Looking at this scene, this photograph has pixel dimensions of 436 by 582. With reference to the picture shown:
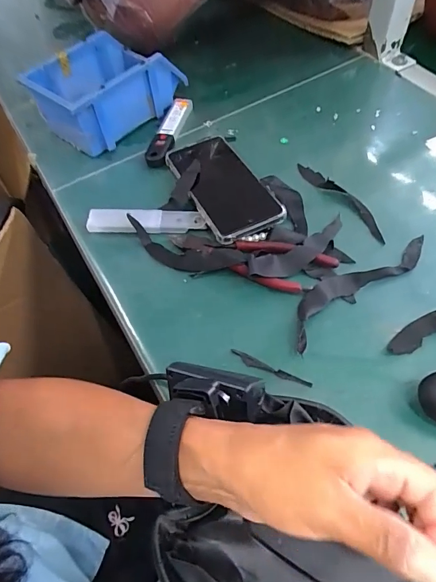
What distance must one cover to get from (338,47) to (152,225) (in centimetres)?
43.2

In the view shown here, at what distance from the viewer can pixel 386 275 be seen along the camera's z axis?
38.0 centimetres

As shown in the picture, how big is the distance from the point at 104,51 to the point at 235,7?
1.045 feet

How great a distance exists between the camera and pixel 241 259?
0.393m

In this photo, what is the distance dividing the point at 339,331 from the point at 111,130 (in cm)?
37.1

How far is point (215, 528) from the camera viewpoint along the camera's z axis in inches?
9.79

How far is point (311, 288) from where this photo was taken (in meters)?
0.373

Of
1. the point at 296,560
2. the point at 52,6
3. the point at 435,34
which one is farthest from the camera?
the point at 52,6

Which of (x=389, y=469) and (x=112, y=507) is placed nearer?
(x=389, y=469)

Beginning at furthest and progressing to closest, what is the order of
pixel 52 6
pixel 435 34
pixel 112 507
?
1. pixel 52 6
2. pixel 435 34
3. pixel 112 507

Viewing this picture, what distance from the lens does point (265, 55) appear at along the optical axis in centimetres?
61.6

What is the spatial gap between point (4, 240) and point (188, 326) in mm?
289

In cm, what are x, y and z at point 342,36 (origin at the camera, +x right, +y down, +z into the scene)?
(18.9, -38.5, 59.6)

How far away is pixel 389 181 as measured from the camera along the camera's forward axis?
0.599 metres

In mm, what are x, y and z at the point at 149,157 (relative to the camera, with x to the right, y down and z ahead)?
(-84, -164, 483)

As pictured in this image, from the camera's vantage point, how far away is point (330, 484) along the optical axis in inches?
7.40

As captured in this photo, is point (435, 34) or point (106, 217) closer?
point (106, 217)

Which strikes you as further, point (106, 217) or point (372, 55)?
point (372, 55)

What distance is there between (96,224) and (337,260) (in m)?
0.259

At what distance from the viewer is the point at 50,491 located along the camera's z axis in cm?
28.1

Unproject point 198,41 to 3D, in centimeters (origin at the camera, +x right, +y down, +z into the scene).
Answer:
(-3.2, -40.4, 63.8)

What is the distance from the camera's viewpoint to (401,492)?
195 mm

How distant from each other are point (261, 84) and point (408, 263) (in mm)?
352
